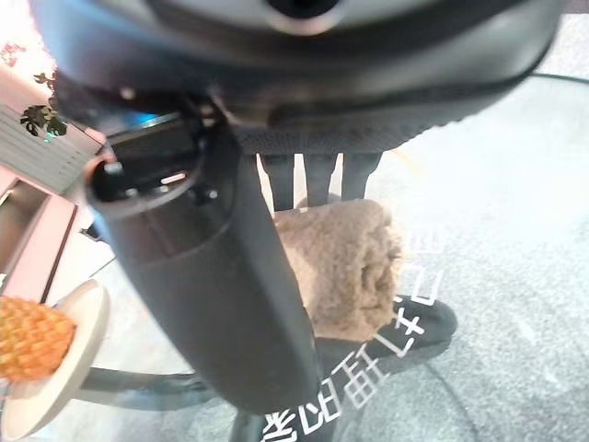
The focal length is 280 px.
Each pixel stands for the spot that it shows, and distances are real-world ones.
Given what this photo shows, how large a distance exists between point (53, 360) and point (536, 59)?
43.0 centimetres

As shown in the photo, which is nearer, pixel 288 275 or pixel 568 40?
pixel 288 275

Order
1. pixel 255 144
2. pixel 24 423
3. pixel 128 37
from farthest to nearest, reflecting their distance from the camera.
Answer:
pixel 24 423
pixel 255 144
pixel 128 37

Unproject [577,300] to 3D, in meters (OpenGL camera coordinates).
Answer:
(0.392, -0.096, -0.377)

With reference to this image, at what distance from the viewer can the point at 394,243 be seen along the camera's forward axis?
122 millimetres

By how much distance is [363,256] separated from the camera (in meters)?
0.115

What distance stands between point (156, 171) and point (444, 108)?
56mm

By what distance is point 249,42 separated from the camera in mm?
41

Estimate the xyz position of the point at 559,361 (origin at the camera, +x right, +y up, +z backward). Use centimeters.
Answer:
(35.0, -17.1, -35.9)

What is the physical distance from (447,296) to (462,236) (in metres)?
0.121

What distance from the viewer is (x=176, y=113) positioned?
0.170 ft

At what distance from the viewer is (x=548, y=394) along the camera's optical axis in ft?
1.144

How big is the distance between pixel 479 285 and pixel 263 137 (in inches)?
20.40

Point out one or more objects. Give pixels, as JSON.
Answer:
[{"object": "pineapple", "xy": [32, 337]}, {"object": "cloth", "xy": [345, 262]}]

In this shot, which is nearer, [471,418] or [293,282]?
[293,282]

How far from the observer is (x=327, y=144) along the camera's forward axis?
64 millimetres

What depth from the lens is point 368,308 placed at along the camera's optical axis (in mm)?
118

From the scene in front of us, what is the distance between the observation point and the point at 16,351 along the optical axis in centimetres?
27.8
